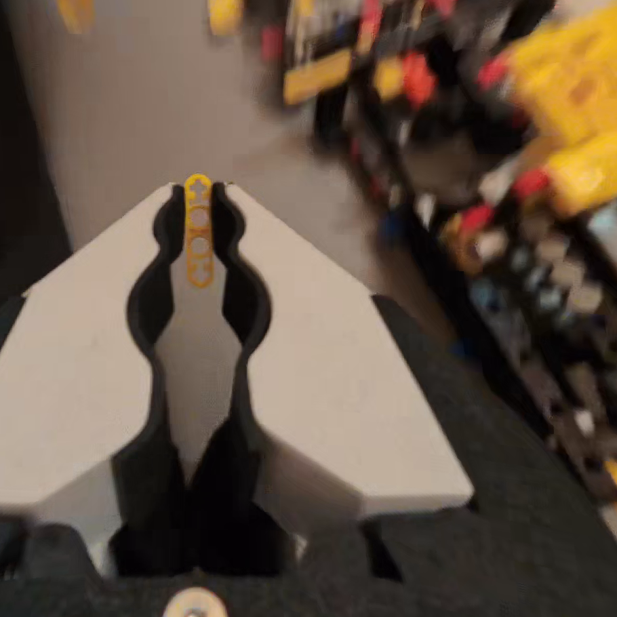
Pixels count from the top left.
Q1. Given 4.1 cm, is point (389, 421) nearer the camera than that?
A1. No.

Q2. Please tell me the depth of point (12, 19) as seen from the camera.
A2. 20.8 cm.

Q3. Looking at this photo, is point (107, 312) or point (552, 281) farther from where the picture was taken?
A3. Point (552, 281).

